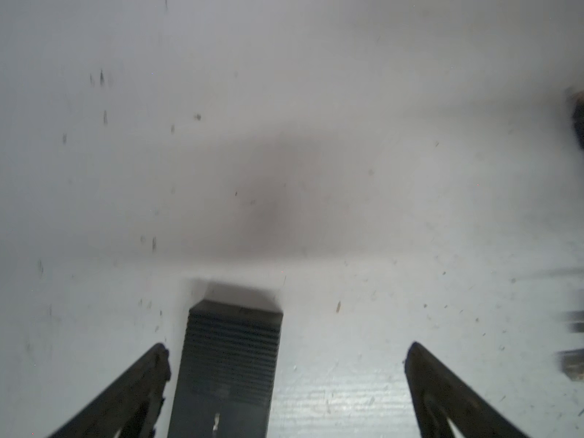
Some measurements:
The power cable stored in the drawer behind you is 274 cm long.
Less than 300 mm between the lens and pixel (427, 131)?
yes
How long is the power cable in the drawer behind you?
The power cable in the drawer behind me is 274 cm long.
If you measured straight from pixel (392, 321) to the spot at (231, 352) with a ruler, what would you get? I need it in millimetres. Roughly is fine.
122
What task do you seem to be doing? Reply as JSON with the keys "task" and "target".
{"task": "possibly approaching an object to grasp it, or having just released it", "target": "dark block-shaped object with a ridged part"}
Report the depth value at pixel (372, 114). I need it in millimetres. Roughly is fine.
212
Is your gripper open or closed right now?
My gripper is open, with its two dark fingers spread apart.
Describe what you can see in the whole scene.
I'm looking at a pale, whitish surface marked with many small dark and brownish specks and scuffs. A dark block-shaped object with a ridged part sits near the bottom, between the tips of two dark gripper fingers but closer to the left one. Some blurry dark and metallic things are partly visible at the right edge.
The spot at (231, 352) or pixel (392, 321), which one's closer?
spot at (231, 352)
